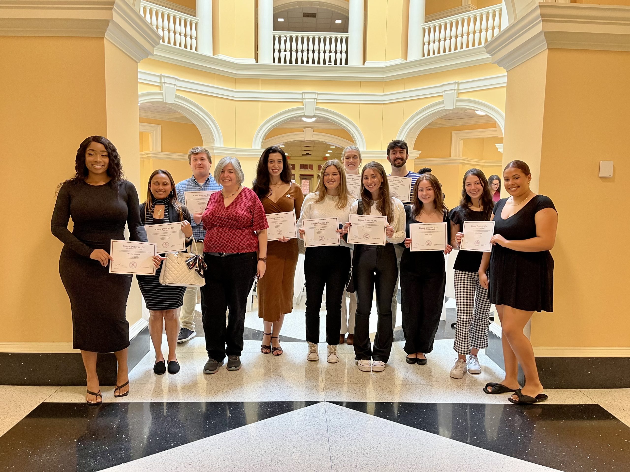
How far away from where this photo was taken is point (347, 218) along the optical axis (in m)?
3.25

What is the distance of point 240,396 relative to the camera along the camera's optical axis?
113 inches

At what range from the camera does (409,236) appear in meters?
3.23

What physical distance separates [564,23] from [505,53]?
532 millimetres

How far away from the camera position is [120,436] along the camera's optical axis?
237 cm

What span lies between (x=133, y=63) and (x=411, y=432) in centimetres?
347

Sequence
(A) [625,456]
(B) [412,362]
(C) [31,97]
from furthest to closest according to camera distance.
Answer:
(B) [412,362] > (C) [31,97] > (A) [625,456]

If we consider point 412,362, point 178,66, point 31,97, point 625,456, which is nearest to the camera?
point 625,456

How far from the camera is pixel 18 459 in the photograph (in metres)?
2.16

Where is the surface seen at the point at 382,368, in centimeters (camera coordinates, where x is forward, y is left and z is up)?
(327, -54, -107)

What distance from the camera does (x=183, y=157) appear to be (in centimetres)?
1117

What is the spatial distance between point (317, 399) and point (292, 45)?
8283 millimetres

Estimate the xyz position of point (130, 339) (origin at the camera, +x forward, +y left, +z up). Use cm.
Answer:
(321, 147, -82)

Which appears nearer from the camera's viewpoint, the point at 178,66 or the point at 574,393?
the point at 574,393

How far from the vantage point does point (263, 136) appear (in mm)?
8766

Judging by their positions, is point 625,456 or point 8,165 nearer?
point 625,456

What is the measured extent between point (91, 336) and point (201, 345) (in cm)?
134

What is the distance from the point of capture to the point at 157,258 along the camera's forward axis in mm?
2742

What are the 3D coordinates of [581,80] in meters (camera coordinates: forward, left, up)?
(2.97, -1.95, 1.14)

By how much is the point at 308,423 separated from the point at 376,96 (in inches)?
300

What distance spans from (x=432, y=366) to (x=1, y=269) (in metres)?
3.47

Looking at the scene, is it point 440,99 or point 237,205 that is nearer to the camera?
point 237,205

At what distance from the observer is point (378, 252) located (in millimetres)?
3135
